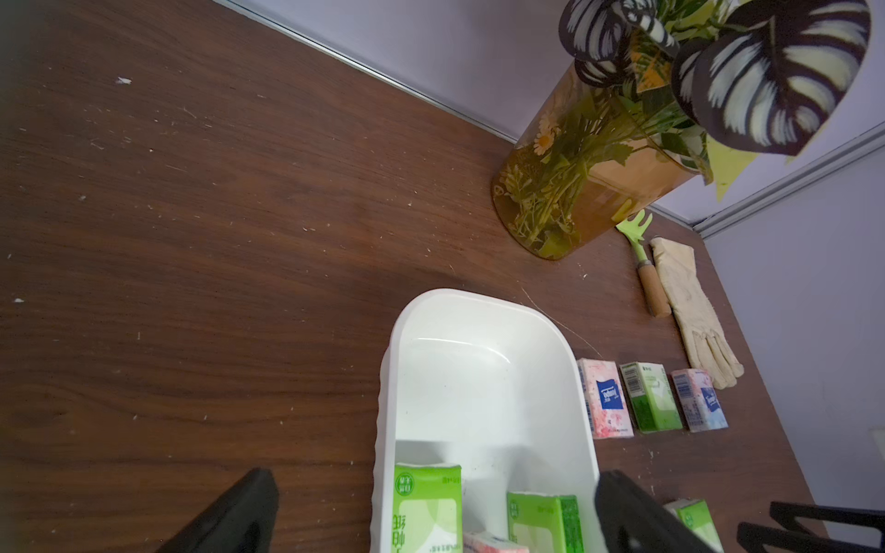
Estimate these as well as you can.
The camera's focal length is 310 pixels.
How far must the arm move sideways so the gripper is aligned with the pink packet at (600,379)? Roughly 6.6 in to the right.
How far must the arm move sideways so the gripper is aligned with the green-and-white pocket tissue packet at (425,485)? Roughly 0.5 in to the left.
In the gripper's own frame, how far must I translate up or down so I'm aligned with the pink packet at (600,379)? The up/down offset of the pink packet at (600,379) from the tool axis, in the tool frame, is 5.2 in down.
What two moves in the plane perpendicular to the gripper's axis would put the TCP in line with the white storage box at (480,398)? To line the gripper up with the white storage box at (480,398) in its own frame, it should move 1.3 in to the right and 4.5 in down.
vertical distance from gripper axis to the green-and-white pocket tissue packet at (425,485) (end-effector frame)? The green-and-white pocket tissue packet at (425,485) is 4.2 in down.
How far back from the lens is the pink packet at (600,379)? Approximately 13.1 in.
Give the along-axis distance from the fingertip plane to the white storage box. 6.0 in or so.
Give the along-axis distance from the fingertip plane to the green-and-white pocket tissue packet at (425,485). About 2.7 in.
